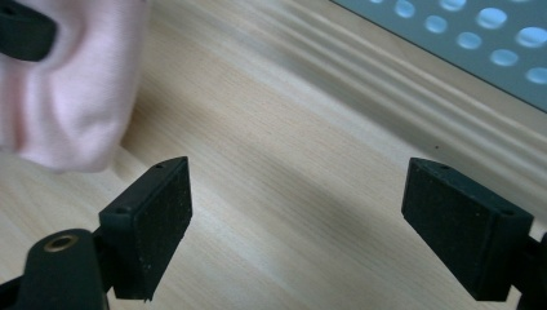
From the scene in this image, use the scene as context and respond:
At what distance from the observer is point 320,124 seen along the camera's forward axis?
0.477 ft

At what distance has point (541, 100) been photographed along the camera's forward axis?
0.12m

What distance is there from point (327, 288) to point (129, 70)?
130 millimetres

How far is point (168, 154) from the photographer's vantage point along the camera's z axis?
15.6 cm

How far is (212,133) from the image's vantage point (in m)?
0.15

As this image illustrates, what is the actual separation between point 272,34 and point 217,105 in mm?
51

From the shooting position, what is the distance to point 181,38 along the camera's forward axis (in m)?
0.17

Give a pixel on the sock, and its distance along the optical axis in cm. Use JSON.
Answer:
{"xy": [78, 97], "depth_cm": 11.4}

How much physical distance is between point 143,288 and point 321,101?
0.12 meters

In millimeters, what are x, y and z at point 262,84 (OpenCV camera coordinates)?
(-6, -38, 153)

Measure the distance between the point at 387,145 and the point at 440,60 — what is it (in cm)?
5.2

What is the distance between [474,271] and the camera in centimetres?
7.0

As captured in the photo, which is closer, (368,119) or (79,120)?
(79,120)

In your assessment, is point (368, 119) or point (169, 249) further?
point (368, 119)

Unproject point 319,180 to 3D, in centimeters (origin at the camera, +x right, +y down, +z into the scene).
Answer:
(2.3, 1.3, 14.1)

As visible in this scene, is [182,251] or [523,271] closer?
[523,271]

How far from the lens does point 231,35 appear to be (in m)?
0.16

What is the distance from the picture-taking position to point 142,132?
160mm
